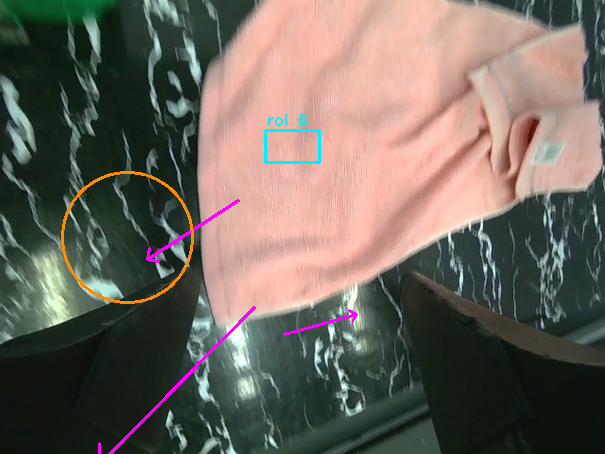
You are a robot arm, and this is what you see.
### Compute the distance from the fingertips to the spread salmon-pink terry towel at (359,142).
around 24 cm

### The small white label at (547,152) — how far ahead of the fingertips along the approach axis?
around 27 cm

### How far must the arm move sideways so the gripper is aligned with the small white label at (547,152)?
right by 29 cm

